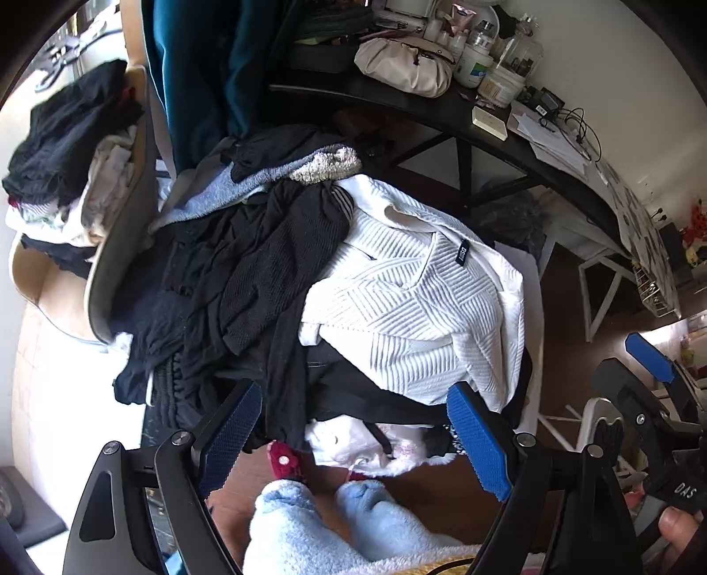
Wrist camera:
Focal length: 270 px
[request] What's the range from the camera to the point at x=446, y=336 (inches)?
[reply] Approximately 10.0 in.
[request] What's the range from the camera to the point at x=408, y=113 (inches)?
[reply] Approximately 15.4 in.
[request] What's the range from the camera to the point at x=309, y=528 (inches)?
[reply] Approximately 13.1 in.
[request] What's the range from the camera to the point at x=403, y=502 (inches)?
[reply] Approximately 27.5 in.
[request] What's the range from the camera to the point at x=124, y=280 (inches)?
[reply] Approximately 14.3 in.
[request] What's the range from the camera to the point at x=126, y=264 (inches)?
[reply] Approximately 14.4 in.
